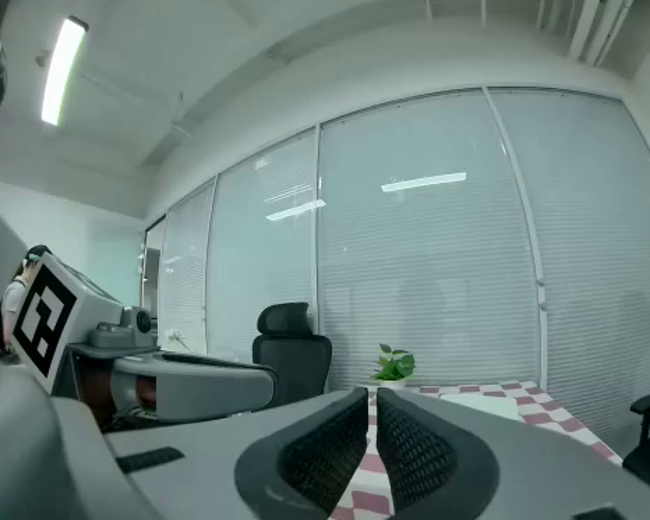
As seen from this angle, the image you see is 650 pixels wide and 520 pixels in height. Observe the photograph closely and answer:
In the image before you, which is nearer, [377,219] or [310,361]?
[310,361]

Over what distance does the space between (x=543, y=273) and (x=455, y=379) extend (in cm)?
63.9

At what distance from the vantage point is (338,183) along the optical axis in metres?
1.261

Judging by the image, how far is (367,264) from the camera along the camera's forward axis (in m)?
1.067

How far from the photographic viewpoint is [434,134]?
1.020 meters

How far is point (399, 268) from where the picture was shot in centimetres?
97.9

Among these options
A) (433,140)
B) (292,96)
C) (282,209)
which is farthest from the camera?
(292,96)

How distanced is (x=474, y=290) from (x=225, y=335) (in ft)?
5.461

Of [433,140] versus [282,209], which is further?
[282,209]

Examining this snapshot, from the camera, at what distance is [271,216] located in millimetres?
1476

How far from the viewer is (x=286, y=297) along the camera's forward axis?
1275mm

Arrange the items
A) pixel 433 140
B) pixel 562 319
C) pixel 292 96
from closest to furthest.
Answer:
pixel 562 319, pixel 433 140, pixel 292 96

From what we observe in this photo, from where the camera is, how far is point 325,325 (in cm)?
112.4

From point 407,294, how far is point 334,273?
1.367 feet

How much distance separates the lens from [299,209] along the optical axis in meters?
1.360

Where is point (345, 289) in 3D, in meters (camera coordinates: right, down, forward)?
(0.105, 0.155, 1.105)

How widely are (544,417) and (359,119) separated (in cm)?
178.5

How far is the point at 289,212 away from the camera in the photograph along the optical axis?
139.8 centimetres

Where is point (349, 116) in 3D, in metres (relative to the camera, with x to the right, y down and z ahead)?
(0.132, -1.007, 1.346)

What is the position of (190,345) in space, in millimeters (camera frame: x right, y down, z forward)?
(-1259, 732, 1744)

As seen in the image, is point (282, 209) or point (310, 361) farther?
point (282, 209)

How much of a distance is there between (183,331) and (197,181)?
1534 mm

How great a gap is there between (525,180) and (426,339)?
946 mm
